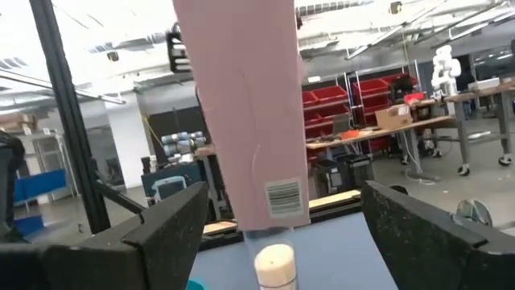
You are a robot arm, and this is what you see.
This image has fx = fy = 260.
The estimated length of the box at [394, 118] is 1.3 feet.
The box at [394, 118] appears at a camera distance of 9.9 feet.
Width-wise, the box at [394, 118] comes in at 0.8 feet.
